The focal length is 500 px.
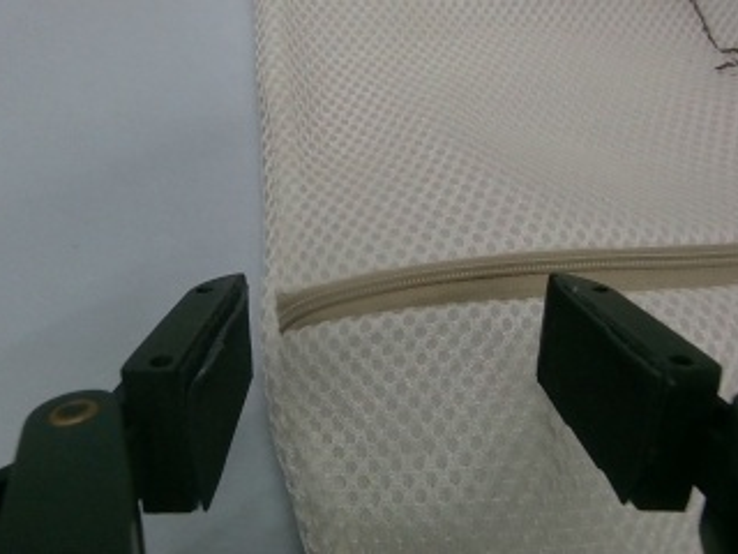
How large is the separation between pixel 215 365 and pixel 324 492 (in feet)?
0.129

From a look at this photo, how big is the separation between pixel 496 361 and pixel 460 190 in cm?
6.6

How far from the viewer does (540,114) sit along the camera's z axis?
19.3 centimetres

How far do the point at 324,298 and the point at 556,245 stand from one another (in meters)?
0.073

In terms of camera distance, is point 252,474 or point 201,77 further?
point 201,77

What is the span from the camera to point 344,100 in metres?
0.181

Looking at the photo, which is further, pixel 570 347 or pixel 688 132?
pixel 688 132

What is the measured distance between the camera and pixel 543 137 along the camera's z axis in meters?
0.188

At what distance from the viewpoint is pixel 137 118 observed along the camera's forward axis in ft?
0.534

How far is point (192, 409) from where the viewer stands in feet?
0.222

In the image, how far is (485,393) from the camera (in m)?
0.114

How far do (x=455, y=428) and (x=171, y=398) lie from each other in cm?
6.3

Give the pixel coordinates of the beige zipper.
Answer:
(552, 268)

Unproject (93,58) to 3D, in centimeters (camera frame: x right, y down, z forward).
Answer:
(-9.6, -7.6, 17.0)

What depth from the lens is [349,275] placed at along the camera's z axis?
0.433ft

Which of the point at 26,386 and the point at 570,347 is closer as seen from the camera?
the point at 570,347

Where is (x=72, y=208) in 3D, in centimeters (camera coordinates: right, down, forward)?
(-8.9, -2.1, 14.6)

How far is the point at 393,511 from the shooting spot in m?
0.098
